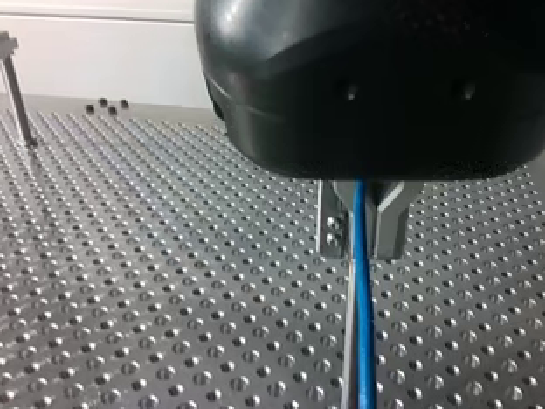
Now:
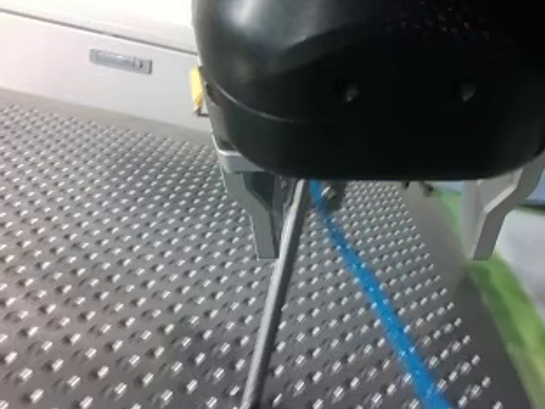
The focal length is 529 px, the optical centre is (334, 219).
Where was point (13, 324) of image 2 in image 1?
[144, 349]
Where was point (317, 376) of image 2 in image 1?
[418, 392]
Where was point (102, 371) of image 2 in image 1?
[216, 393]
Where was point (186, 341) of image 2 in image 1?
[291, 358]
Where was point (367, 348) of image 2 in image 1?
[475, 357]
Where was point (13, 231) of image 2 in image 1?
[146, 254]
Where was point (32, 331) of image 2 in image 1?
[159, 355]
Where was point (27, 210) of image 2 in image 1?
[158, 231]
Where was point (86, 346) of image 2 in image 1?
[204, 369]
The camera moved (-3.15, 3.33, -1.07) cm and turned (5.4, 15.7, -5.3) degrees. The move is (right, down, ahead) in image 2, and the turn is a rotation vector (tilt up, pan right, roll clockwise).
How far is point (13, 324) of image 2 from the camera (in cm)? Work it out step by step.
Same point in image 1: (144, 349)
Lens distortion: small
With the camera's turn undone = (144, 349) rotated by (-5.4, -15.7, 5.3) degrees = (-69, 400)
Disparity in x = -69 − 13 = -82 px
Pixels from centre = -69 − 334 = -403 px
Depth = (focal length × move right − pixels from centre × move ahead) / disparity = (529 × (-3.15) − (-403) × (-1.07)) / (-82) = (-1666.35 − 431.21) / (-82) = -2097.56 / (-82) = 25.6 cm
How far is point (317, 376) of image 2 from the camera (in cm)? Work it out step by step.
Same point in image 1: (418, 392)
Lens distortion: small
With the camera's turn undone = (418, 392) rotated by (-5.4, -15.7, 5.3) degrees = (253, 449)
Disparity in y = 449 − 376 = 73 px
Pixels from centre = 449 − 219 = 230 px
Depth = (focal length × move down − pixels from centre × move ahead) / disparity = (529 × 3.33 − 230 × (-1.07)) / 73 = (1761.57 − (-246.1)) / 73 = 2007.67 / 73 = 27.5 cm
